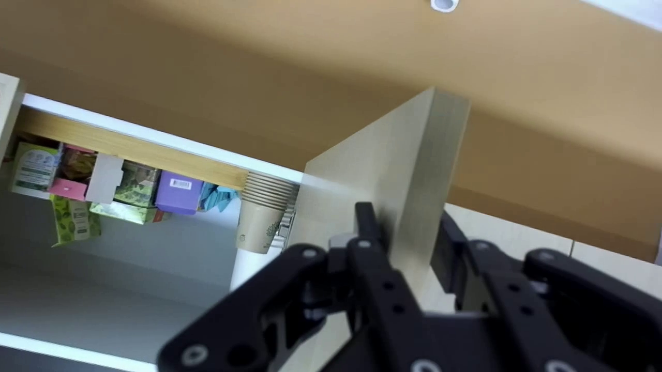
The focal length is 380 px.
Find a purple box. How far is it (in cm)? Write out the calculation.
Position in the image: (180, 187)
Endpoints: (157, 189), (199, 198)
Size in pixels = √((199 - 157)² + (198 - 189)²) = 43 px
Real size ≈ 7.0 cm
Distance from the camera = focal length × real size / size in pixels = 380 × 7.0 / 43 = 61.9 cm
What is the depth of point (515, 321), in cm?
8.5
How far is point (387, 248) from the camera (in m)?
0.143
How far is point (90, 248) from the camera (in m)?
0.746
